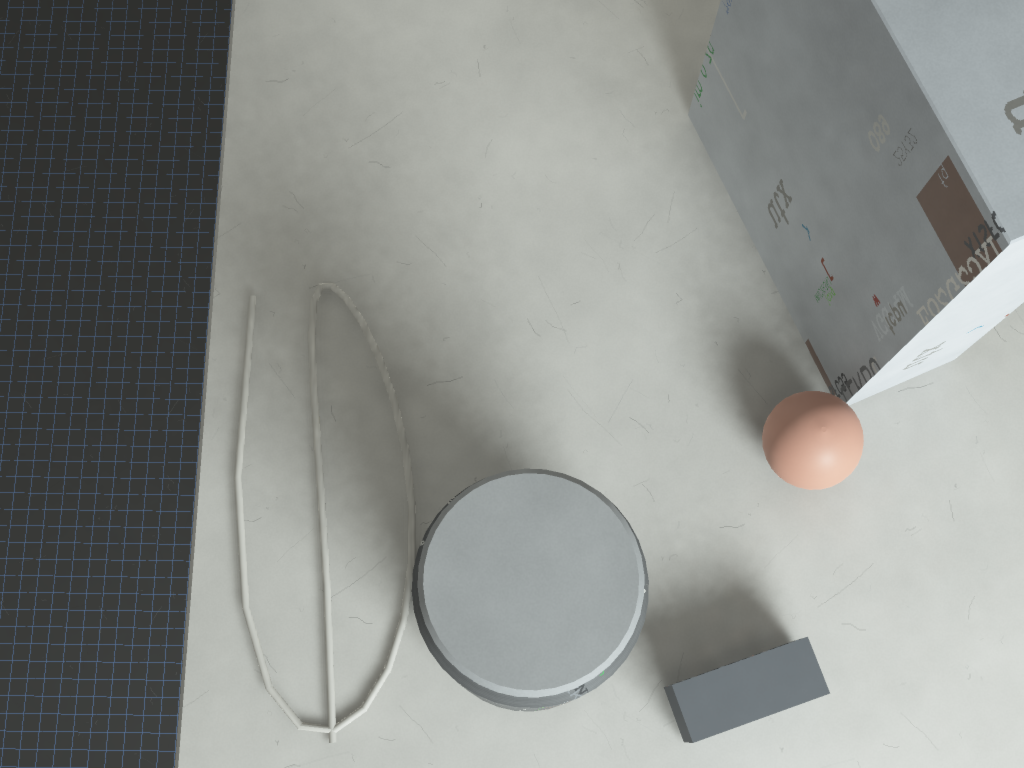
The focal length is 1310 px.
- So how far away from us is the jar at pixel (530, 589) in this picture? Report lengths in centimetres. Roughly is fine.
- approximately 43 cm
- Compute the depth of the ball at pixel (813, 440) in camera coordinates. Report lengths in centimetres. Roughly is fine.
- approximately 54 cm
- What distance separates the block at pixel (746, 690) from the camera? Report lengths in centimetres. Roughly is fine.
- approximately 53 cm
- I want to know how far pixel (202, 319) is from the camera. Report lengths in centimetres. Roughly is fine.
- approximately 138 cm
- i need the depth for pixel (727, 186)
Report lengths in centimetres. Roughly is fine.
- approximately 61 cm
- The ball at pixel (813, 440) from the block at pixel (746, 690), distance? Report lengths in centimetres. Roughly is fine.
- approximately 11 cm
